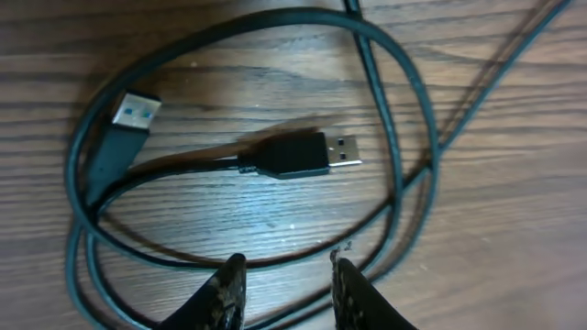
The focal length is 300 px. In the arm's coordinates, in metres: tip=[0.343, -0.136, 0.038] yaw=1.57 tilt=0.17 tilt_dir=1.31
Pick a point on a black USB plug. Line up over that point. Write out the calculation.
Black USB plug: pixel (294, 156)
Going straight down, the gripper lands at: (275, 189)
Error right in the picture ~ 0.007 m
Error up in the picture ~ 0.022 m
Picture right, in the arm's axes = (cos(yaw), sin(yaw)) = (cos(1.57), sin(1.57)) = (0.001, 1.000)
Picture up, in the arm's axes = (-sin(yaw), cos(yaw)) = (-1.000, 0.001)
Move = error right * picture right + error up * picture up = 0.007 * (0.001, 1.000) + 0.022 * (-1.000, 0.001) = (-0.022, 0.007) m
Target = tip + move = (0.343, -0.136) + (-0.022, 0.007) = (0.321, -0.129) m
Distance to move = sqrt((-0.022)**2 + 0.007**2) = 0.023 m
Already lined up (within 0.02 m)? 0.023 >= 0.02, so no
